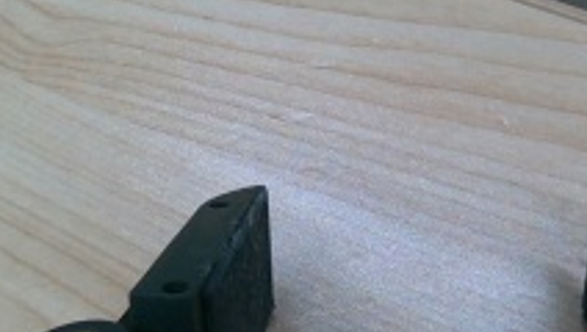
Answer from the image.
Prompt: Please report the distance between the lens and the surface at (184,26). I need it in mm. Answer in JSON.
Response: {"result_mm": 148}

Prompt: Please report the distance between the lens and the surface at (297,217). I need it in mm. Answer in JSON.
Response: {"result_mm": 116}

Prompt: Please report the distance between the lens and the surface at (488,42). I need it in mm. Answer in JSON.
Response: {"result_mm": 134}

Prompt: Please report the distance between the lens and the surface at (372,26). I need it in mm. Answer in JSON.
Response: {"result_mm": 141}

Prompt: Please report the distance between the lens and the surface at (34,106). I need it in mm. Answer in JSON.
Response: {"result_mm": 139}

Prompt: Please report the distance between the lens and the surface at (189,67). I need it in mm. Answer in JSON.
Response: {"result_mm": 140}

